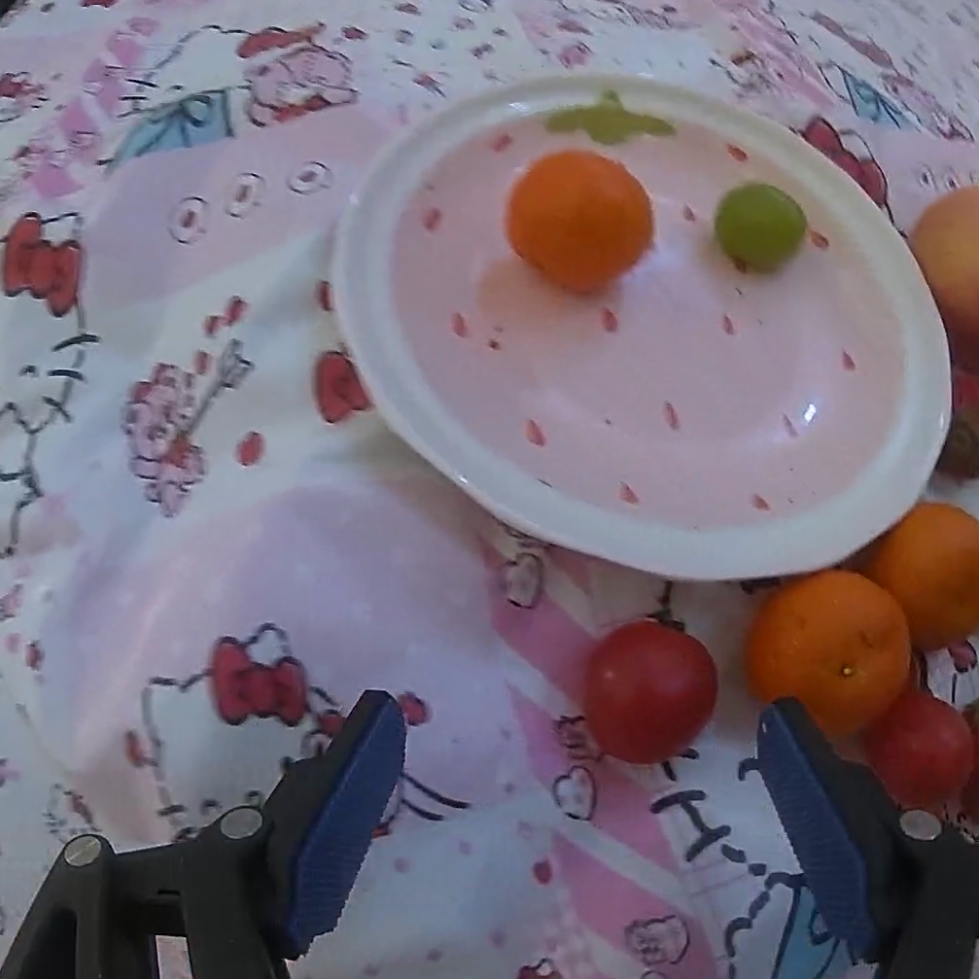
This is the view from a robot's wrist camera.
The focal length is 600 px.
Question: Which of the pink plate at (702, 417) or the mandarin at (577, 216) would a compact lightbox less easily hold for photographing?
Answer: the pink plate

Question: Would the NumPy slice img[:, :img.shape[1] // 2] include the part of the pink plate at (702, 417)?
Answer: no

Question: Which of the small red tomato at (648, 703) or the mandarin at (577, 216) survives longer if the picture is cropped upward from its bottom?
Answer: the mandarin

